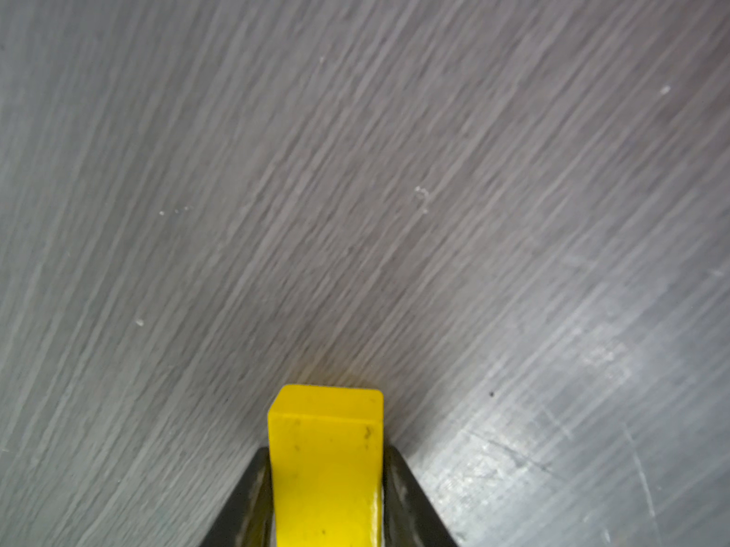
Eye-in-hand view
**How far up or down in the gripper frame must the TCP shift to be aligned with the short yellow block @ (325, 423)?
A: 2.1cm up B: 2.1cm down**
A

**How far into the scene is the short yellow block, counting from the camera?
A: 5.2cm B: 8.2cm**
B

